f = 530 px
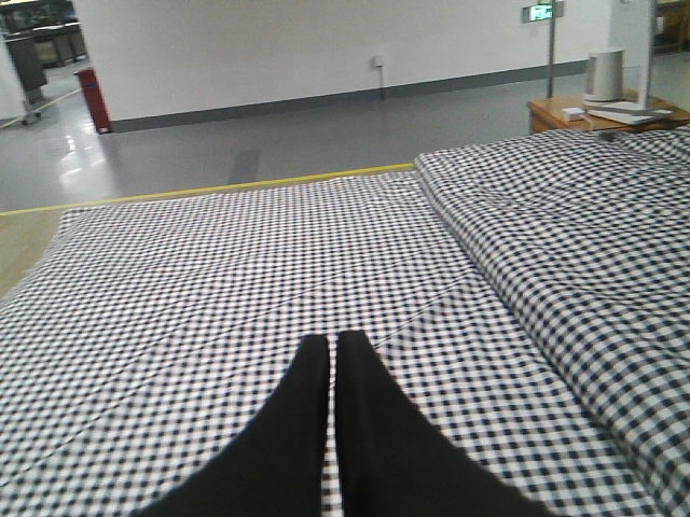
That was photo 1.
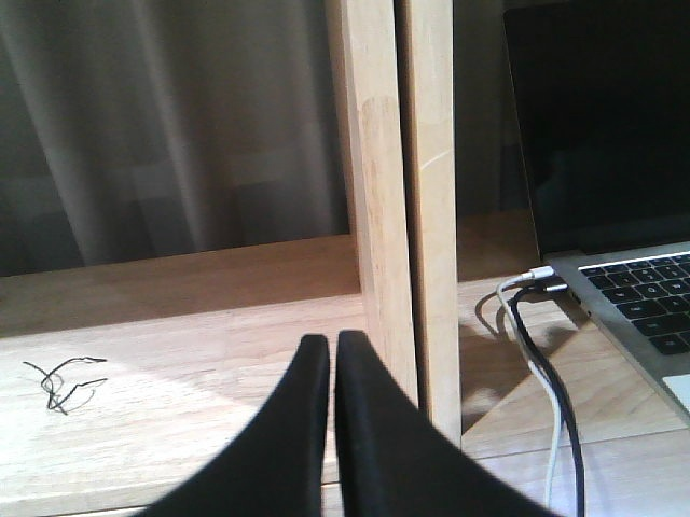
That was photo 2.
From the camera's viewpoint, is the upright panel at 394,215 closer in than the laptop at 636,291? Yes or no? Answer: yes
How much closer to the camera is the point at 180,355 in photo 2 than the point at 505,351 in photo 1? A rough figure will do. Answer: 39 centimeters
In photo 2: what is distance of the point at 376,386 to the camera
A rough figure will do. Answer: ~9 centimeters
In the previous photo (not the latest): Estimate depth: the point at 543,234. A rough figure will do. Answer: ~97 centimeters
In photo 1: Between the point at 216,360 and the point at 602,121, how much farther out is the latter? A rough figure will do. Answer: ~90 centimeters
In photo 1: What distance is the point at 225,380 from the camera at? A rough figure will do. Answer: ~81 centimeters
